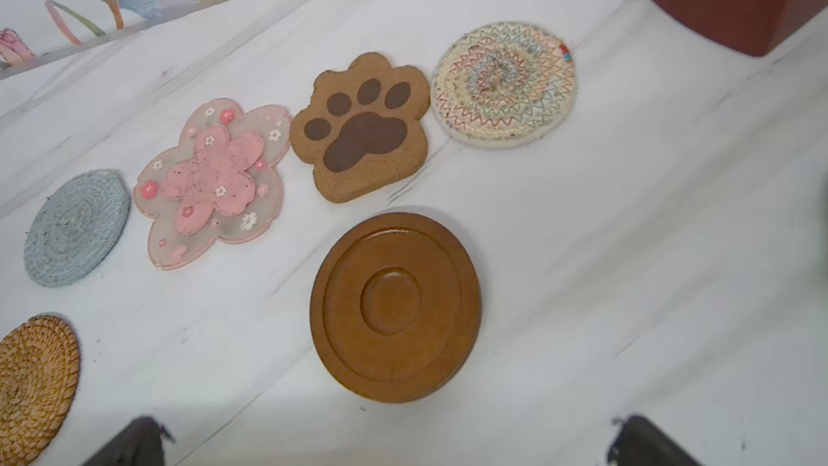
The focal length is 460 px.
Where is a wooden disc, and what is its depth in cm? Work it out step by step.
Pixel: (394, 298)
Opposite edges: (316, 280), (476, 334)
Size in the image = sqrt((476 - 316)^2 + (334 - 280)^2) = 169 px
Actual size ≈ 10.8 cm
Depth = focal length * actual size / size in the image = 460 * 10.8 / 169 = 29.4 cm
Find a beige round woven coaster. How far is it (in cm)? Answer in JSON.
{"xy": [24, 386], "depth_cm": 35.3}
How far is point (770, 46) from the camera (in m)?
0.285
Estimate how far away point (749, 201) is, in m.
0.255
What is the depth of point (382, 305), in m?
0.289
